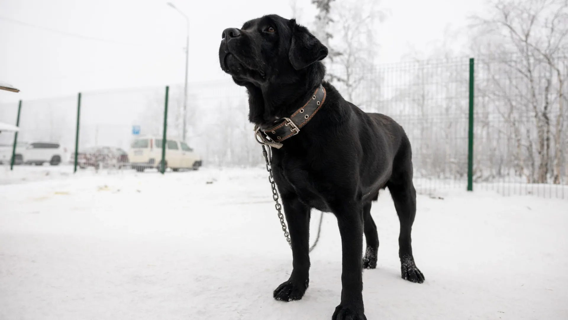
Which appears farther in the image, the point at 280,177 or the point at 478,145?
the point at 478,145

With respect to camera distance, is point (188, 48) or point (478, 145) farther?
point (188, 48)

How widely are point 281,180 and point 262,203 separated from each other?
429 centimetres

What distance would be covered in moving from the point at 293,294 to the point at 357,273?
0.51 metres

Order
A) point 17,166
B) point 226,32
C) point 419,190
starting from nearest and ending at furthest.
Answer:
1. point 226,32
2. point 419,190
3. point 17,166

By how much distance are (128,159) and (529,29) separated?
13.0 metres

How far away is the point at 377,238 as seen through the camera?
2.88 metres

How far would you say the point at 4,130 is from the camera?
5.11 m

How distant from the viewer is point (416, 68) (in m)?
7.20

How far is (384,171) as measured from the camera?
7.49 ft

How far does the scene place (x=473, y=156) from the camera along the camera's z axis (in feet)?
23.0

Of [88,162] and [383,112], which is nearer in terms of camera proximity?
[383,112]

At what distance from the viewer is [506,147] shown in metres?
6.99

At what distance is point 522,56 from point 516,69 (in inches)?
14.2

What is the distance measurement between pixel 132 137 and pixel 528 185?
11.9 meters

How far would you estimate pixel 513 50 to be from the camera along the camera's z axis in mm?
8773

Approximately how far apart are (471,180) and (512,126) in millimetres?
1663

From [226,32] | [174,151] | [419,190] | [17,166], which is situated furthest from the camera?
[17,166]

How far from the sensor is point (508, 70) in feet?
23.5

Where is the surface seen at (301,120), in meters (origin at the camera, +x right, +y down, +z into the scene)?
(0.11, -0.23, 1.83)

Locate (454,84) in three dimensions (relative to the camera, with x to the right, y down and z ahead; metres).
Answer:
(3.90, -1.73, 7.08)

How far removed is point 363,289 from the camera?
7.15 feet

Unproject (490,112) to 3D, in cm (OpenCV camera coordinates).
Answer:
(466, -108, 700)
